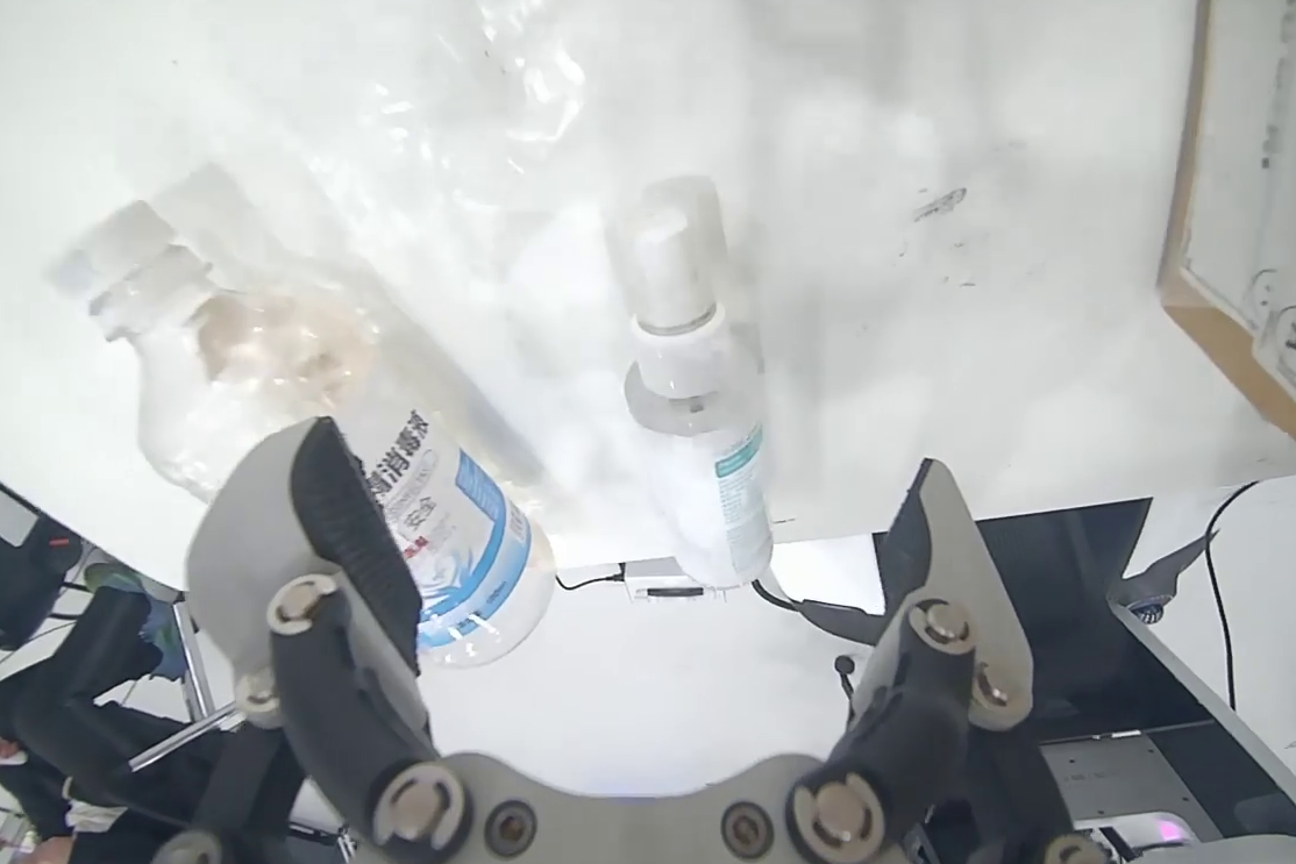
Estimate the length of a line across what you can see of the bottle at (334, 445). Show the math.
True size ~ 17.7 cm
Edge pixels: (64, 258), (550, 595)
Size in the image = sqrt((550 - 64)**2 + (595 - 258)**2) = 591 px
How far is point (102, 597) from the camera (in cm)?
137.1
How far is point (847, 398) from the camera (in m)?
0.189
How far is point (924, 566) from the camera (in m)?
0.099
